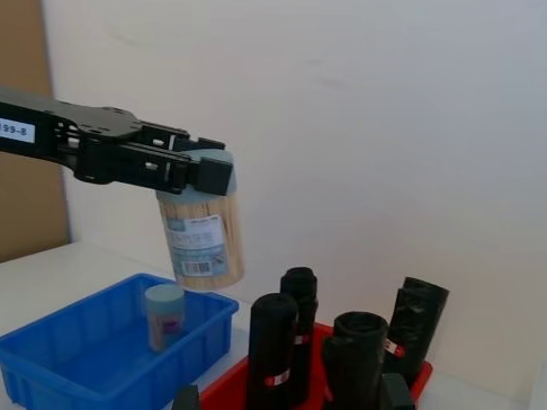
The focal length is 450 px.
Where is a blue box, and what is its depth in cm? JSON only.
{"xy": [81, 366], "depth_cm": 54.6}
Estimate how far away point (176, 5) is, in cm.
62.4
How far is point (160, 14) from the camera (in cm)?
64.2
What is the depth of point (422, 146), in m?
0.51
